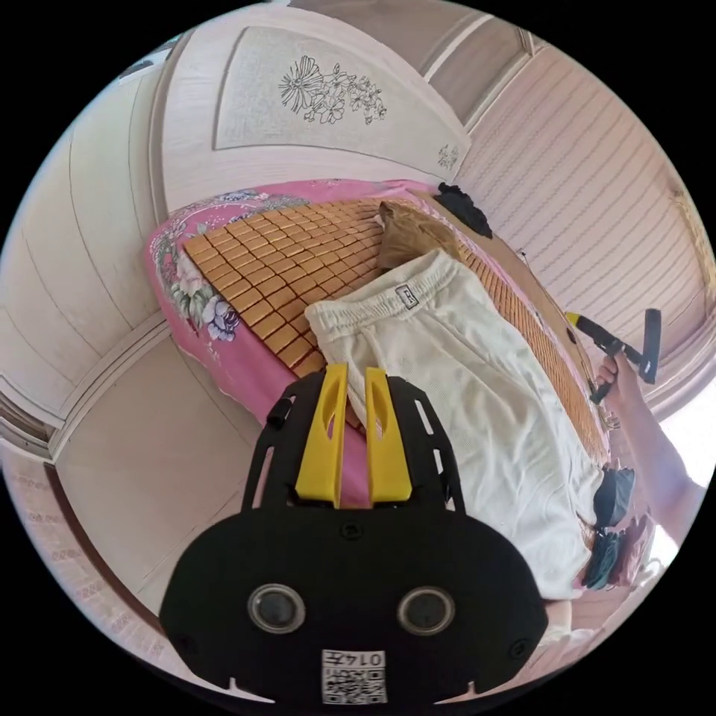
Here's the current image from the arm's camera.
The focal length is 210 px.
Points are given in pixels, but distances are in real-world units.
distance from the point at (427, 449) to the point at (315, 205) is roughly 0.541 m
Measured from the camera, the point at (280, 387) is 0.221 m away.
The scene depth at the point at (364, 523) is 0.048 m.
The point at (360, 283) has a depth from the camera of 0.327 m.
